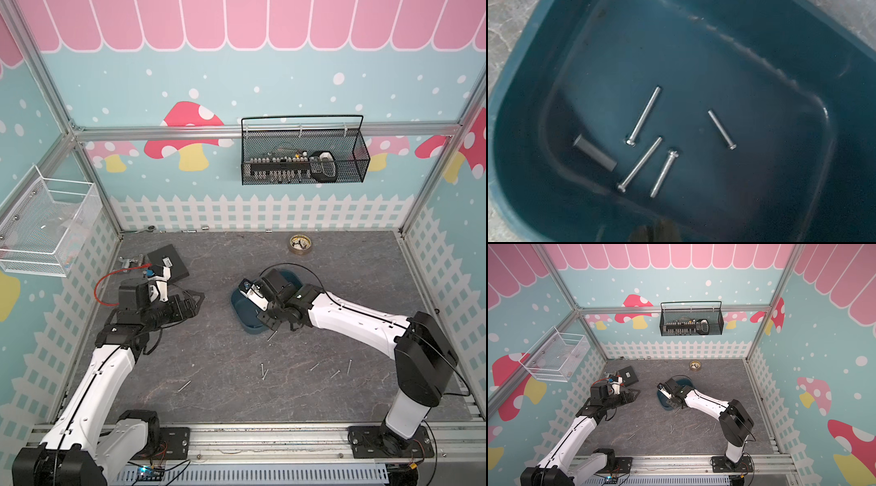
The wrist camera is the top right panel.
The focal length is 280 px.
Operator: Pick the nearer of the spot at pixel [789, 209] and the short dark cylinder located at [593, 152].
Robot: It looks like the short dark cylinder located at [593, 152] is nearer.
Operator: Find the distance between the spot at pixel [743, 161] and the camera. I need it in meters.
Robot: Its depth is about 0.231 m.
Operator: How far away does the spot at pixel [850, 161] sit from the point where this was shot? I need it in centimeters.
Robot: Depth: 23.9 cm.
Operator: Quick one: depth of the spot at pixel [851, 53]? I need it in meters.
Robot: It's roughly 0.193 m from the lens.
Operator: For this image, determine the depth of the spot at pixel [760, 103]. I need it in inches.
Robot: That's 9.2 in.
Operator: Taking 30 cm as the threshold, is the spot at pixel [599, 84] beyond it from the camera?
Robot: No.
